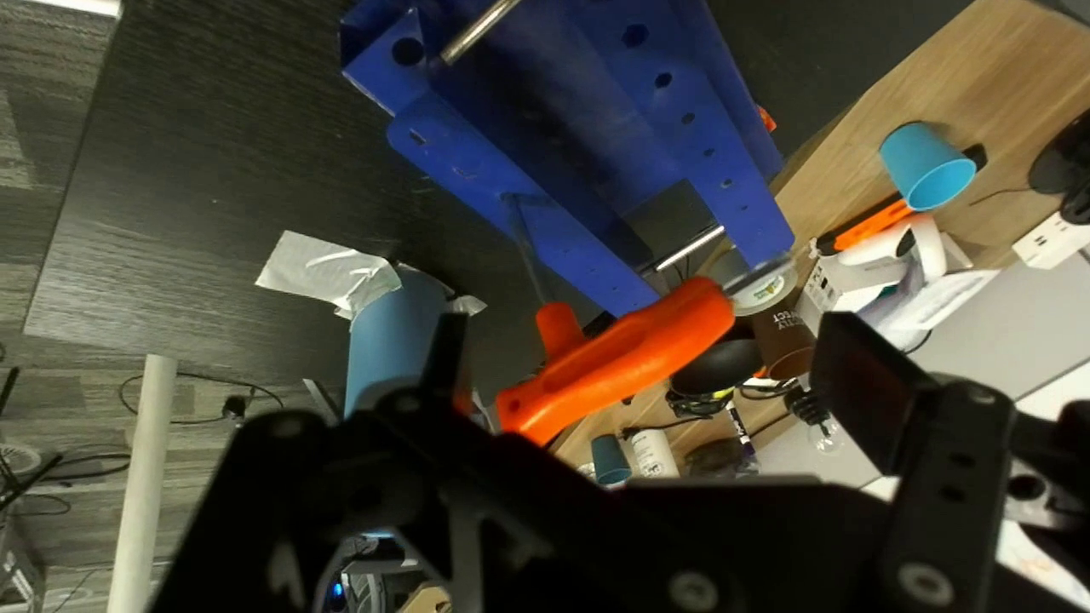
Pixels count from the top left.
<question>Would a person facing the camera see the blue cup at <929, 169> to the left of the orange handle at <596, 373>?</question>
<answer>Yes.</answer>
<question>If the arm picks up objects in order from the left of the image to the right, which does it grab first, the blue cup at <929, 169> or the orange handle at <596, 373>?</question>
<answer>The orange handle.</answer>
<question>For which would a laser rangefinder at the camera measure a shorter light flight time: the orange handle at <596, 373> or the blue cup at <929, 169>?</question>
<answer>The orange handle.</answer>
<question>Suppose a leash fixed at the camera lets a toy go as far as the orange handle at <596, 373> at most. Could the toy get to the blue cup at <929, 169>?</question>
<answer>No.</answer>
